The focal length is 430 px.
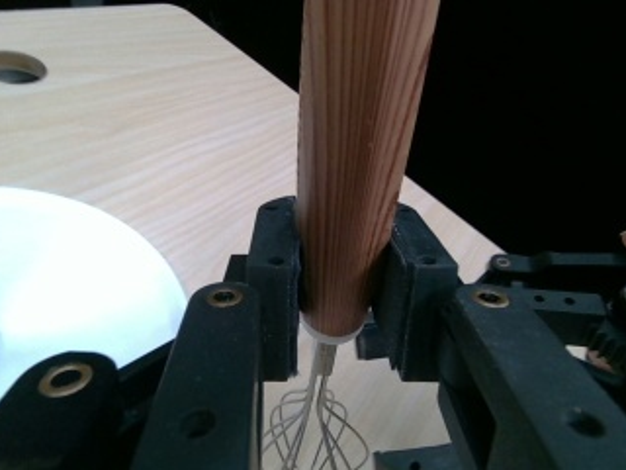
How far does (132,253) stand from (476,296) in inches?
9.10

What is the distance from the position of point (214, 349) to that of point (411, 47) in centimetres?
5.6

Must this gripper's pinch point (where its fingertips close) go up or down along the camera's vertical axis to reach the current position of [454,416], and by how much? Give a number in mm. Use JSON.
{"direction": "down", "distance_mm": 25}

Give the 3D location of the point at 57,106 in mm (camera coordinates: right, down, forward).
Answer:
(-206, -103, 337)

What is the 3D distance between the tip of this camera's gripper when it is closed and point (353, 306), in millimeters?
17

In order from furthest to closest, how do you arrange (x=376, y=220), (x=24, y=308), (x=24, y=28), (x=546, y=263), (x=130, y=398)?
(x=24, y=28) > (x=24, y=308) > (x=546, y=263) > (x=376, y=220) > (x=130, y=398)

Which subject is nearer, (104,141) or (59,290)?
(59,290)

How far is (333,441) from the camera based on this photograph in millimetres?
238

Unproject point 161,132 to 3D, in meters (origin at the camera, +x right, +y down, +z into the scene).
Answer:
(-0.130, -0.088, 0.363)

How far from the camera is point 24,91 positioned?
33.4cm

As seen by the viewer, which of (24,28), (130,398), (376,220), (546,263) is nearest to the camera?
(130,398)

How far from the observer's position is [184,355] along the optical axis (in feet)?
0.202

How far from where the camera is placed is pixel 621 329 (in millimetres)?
146

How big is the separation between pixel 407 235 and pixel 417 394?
22.5 cm

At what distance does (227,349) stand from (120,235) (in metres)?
0.230

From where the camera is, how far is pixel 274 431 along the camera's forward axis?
0.760ft

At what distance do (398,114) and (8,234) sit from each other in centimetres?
25.1

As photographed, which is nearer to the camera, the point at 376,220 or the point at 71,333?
the point at 376,220

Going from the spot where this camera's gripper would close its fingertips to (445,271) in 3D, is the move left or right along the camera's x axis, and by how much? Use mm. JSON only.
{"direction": "right", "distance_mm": 17}

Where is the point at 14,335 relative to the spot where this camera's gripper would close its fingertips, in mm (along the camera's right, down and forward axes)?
(-155, 42, 92)

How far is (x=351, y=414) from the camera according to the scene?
0.844 feet

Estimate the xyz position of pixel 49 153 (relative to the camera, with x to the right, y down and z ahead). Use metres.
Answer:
(-0.190, -0.059, 0.302)

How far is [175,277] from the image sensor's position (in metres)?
0.274

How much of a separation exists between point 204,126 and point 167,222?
0.128 meters

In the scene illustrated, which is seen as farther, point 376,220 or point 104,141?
point 104,141

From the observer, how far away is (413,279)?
0.082 meters

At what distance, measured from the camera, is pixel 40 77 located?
1.192 ft
